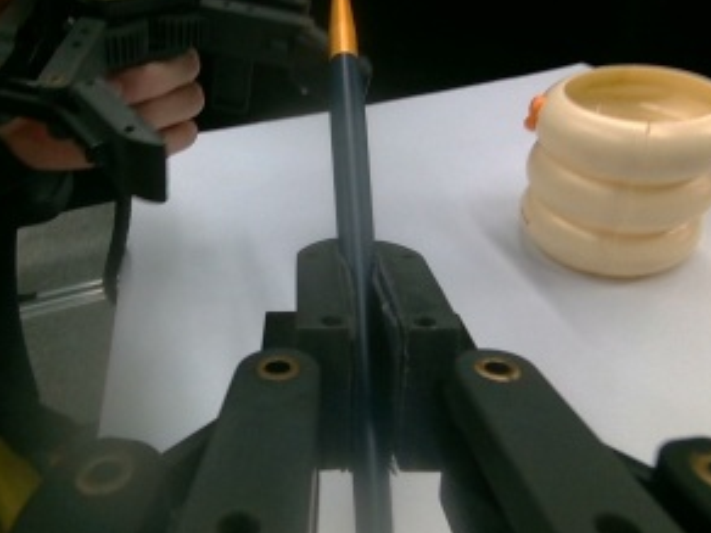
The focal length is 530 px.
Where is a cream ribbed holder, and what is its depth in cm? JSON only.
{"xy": [636, 125], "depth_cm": 26.0}
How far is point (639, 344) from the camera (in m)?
0.275
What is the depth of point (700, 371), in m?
0.257
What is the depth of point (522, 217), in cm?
34.7
